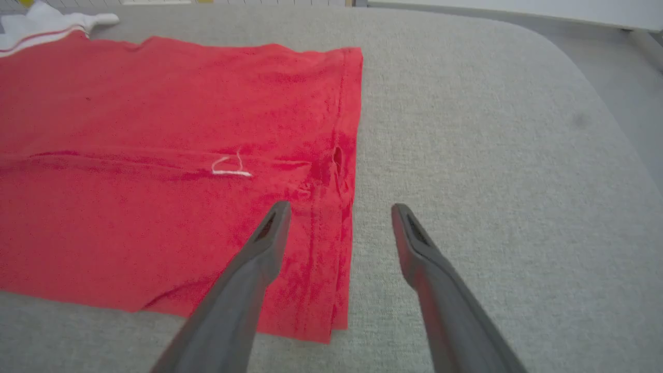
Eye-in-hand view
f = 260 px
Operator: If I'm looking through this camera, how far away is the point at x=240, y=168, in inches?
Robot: around 6.8 in
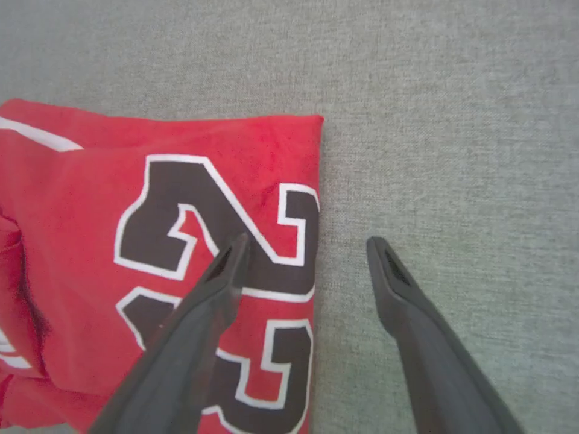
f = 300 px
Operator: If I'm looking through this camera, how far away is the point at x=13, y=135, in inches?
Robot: around 6.3 in
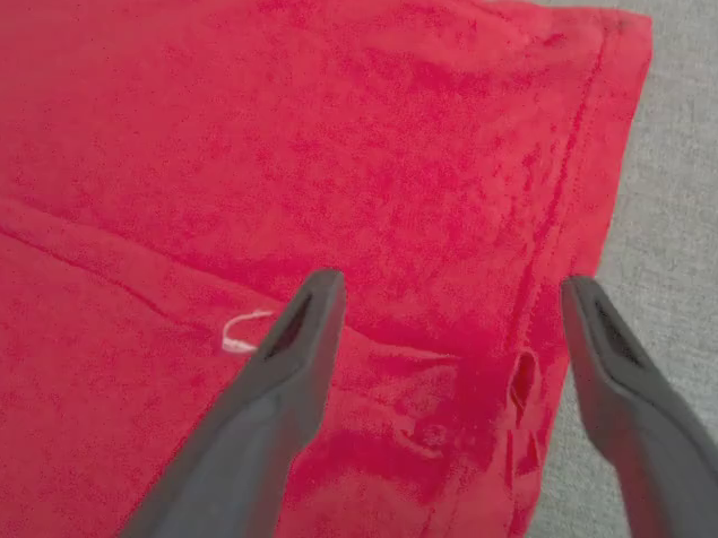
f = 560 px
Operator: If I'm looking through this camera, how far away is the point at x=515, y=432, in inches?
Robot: around 5.5 in
